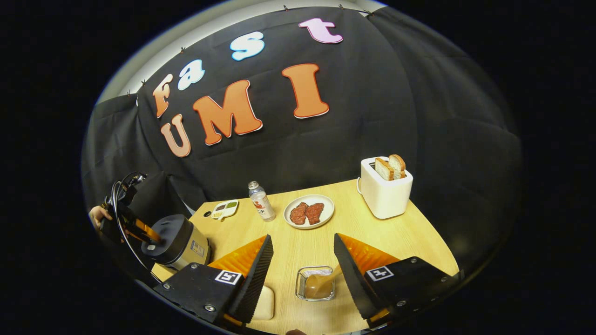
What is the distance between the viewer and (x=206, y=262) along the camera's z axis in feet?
1.11

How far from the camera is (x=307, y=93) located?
1.918ft

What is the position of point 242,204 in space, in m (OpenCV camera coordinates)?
(-0.322, 0.217, 0.781)

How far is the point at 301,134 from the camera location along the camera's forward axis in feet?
2.24

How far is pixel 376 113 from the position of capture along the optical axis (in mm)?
596

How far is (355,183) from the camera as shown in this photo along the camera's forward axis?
69.8cm

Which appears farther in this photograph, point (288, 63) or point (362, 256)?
point (288, 63)

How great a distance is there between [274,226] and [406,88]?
97.8 cm

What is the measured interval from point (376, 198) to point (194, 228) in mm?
628

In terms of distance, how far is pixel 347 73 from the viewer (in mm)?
519

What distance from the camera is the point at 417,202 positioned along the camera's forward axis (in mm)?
676

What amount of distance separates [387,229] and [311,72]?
0.76m

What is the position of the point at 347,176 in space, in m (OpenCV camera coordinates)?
(0.255, 0.032, 0.767)

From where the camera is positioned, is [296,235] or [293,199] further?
[293,199]

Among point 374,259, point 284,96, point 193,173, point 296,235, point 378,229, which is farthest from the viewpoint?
point 193,173

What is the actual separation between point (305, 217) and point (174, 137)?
3.239ft

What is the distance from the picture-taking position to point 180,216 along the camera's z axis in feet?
1.25
